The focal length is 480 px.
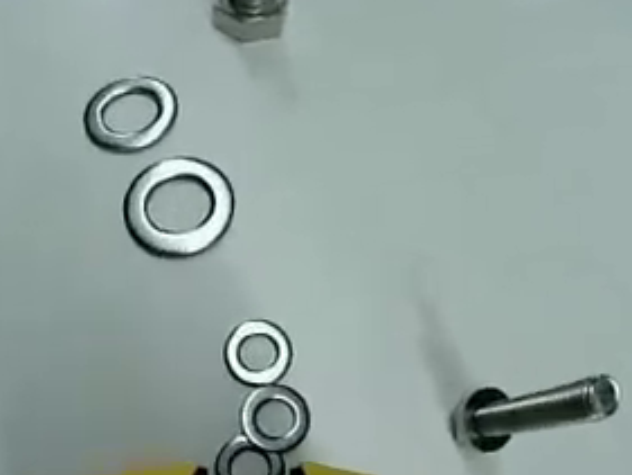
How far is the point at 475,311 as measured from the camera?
14.8 cm

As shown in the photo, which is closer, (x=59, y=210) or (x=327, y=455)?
(x=327, y=455)

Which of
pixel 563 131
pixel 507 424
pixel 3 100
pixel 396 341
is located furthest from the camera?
pixel 563 131

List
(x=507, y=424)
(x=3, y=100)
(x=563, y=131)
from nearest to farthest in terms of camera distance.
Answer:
(x=507, y=424) < (x=3, y=100) < (x=563, y=131)

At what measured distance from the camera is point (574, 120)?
0.643ft

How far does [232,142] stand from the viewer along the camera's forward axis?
0.162 meters

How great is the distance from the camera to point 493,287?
152mm

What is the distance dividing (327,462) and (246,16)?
16.4 cm

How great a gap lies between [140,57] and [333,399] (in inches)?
5.90

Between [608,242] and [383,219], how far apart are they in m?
0.100

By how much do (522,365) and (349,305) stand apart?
2.45 inches

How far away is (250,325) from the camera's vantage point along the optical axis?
0.135 m

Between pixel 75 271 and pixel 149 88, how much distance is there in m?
0.077

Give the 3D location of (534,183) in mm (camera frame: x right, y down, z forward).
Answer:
(87, -22, 174)

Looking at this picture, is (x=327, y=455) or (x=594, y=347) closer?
(x=327, y=455)

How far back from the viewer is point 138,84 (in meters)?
0.168

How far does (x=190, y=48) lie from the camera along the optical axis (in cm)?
18.1

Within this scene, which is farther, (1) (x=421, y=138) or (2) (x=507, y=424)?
(1) (x=421, y=138)

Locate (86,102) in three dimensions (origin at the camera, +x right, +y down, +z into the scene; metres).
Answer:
(-0.087, -0.054, 0.164)

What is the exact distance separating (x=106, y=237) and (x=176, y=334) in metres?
0.040

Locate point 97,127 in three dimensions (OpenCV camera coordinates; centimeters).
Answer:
(-7.8, -4.1, 15.7)

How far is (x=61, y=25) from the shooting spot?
0.182 m

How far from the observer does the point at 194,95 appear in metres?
0.170
